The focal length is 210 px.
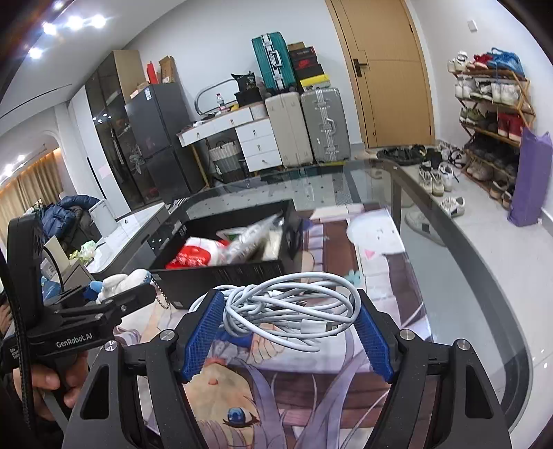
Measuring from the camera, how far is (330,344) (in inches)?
6.98

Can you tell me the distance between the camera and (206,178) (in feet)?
7.42

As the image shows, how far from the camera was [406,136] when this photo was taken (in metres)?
1.93

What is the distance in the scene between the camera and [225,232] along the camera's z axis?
26.8cm

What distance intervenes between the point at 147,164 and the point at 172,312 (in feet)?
8.21

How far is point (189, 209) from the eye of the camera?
2.217 ft

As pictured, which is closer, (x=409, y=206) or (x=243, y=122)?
(x=409, y=206)

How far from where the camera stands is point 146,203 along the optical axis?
8.052 ft

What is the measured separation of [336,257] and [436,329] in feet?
0.51

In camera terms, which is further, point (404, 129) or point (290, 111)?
point (404, 129)

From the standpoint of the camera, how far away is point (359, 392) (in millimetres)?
132

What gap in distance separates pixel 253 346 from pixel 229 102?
2.28m

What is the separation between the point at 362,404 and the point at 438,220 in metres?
0.30

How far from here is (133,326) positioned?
240 mm

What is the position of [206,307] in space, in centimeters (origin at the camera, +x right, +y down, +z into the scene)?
(-3.8, 3.2, 9.0)

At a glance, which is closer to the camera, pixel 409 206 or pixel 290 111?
pixel 409 206

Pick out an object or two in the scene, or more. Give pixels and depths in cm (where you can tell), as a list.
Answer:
- glass table (449, 256)
- black box (221, 273): 19.7 cm

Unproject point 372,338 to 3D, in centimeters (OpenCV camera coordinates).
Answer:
(3.6, 4.2, 7.8)
